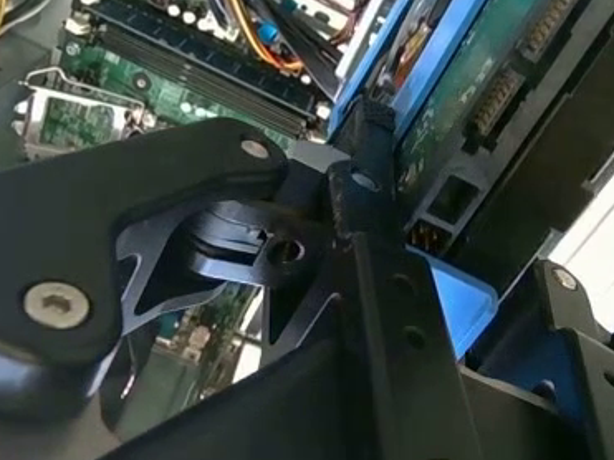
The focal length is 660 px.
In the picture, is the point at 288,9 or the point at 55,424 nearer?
the point at 55,424

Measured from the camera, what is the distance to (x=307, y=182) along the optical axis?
126mm

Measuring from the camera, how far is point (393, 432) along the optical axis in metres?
0.07

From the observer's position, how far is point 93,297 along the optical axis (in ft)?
0.25

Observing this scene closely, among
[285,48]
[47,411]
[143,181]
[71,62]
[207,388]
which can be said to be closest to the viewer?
[47,411]

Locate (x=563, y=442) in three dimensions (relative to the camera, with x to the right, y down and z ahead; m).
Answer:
(0.035, 0.029, 0.088)

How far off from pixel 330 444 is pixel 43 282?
3.6 centimetres

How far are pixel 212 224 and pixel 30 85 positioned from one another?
13.03 inches

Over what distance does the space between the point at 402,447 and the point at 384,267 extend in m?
0.03

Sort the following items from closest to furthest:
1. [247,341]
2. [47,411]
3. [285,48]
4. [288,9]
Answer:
[47,411] < [288,9] < [285,48] < [247,341]

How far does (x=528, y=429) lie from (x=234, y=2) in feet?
0.90

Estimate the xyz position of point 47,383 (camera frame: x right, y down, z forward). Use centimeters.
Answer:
(-2.5, 1.5, 6.8)

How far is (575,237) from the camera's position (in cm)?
44.0

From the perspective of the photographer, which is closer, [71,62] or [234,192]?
[234,192]

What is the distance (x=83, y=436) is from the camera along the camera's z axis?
0.235 feet

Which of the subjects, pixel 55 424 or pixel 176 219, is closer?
pixel 55 424

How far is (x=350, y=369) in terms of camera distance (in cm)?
8.2

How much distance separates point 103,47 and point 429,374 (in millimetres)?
363

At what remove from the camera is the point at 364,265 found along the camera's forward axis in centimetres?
9.3

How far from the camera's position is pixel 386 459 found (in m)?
0.07

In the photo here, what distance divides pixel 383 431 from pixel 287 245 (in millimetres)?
52

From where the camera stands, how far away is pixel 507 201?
121 millimetres

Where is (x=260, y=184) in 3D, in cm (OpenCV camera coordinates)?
(-0.8, -0.8, 11.2)
